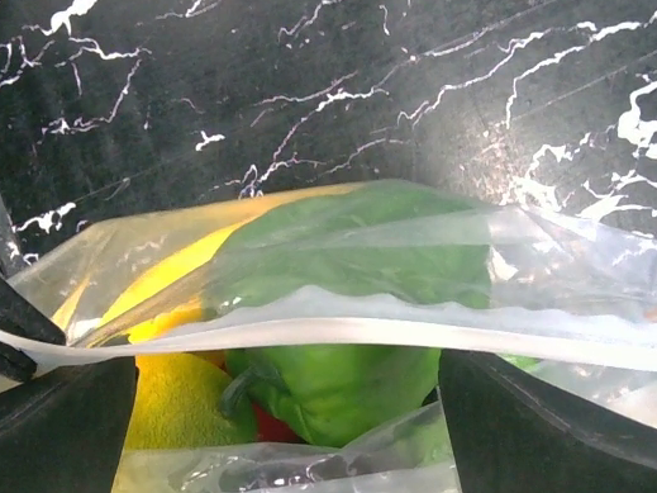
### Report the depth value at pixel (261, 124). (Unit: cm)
~27.4 centimeters

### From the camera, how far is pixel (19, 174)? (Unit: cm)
~30.2 centimeters

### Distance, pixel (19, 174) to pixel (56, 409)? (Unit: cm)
~25.4 centimeters

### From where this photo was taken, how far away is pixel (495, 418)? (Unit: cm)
~10.8 centimeters

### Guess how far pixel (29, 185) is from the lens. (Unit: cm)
~30.2 centimeters

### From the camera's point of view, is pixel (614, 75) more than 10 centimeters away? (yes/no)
yes

